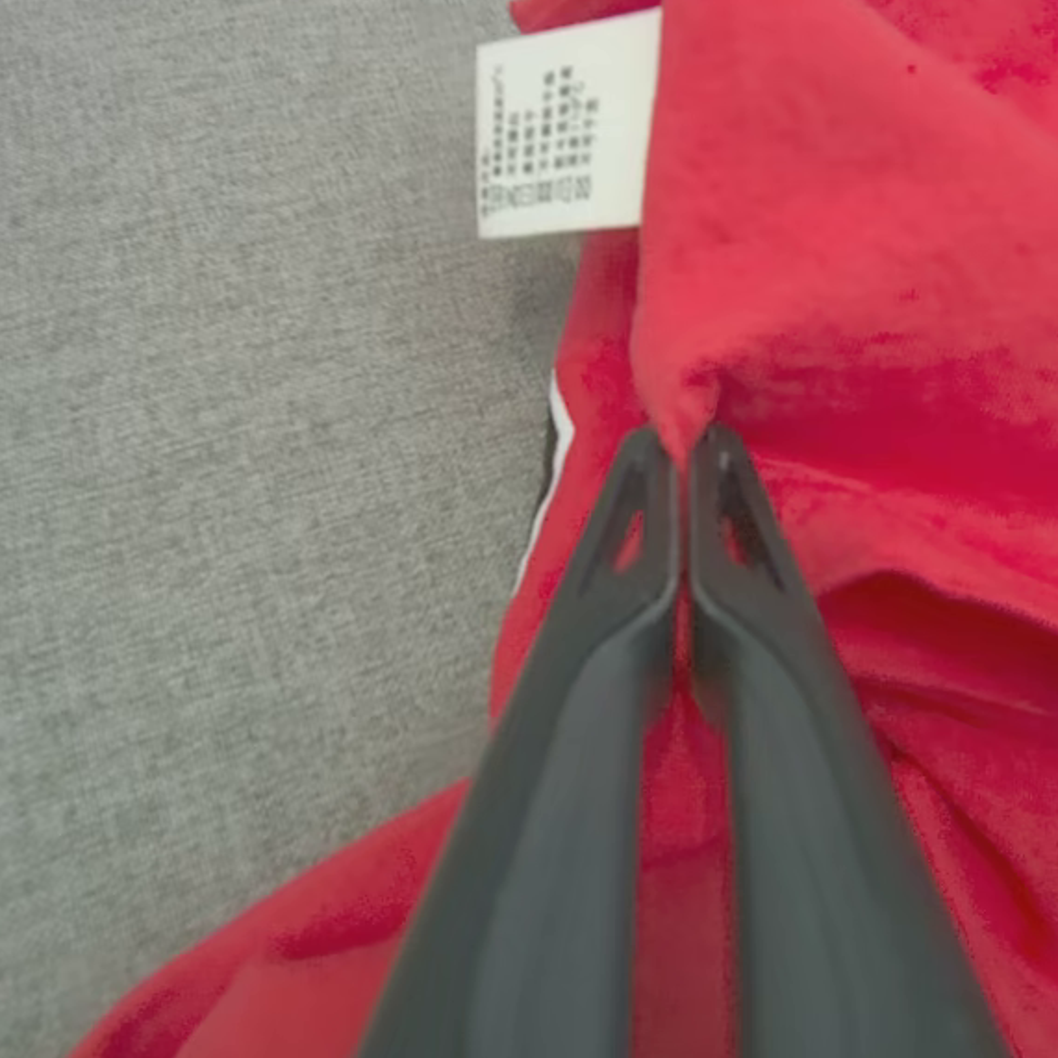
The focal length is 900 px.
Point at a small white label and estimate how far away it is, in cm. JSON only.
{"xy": [567, 76], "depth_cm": 11.7}
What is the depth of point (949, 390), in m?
0.103
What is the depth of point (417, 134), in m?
0.166
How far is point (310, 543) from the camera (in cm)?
12.9
